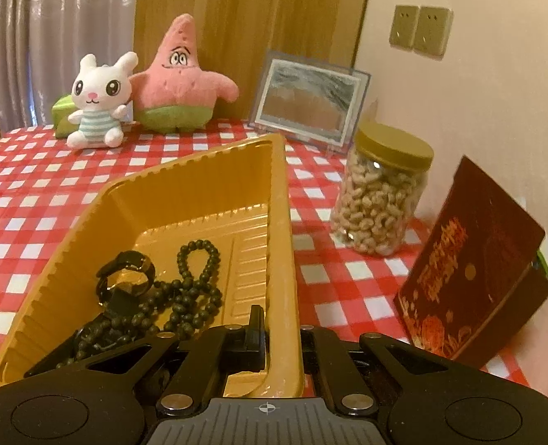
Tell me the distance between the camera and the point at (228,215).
roughly 11.3 in
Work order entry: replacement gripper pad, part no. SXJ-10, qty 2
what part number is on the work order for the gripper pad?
The part number is SXJ-10.
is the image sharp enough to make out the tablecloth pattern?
Yes, the pattern is clear
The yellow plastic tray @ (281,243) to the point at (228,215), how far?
roughly 6.2 in
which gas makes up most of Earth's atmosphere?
Nitrogen
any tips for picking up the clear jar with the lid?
Grip the body, keep it upright
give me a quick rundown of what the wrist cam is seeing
A yellow bin with dark beaded items inside sits on a red and white checked tablecloth, with the dark gripper along the bottom edge. Behind it are two plush toys, a framed panel and a clear jar of nuts or similar pieces. A dark red box-like object leans at the right.
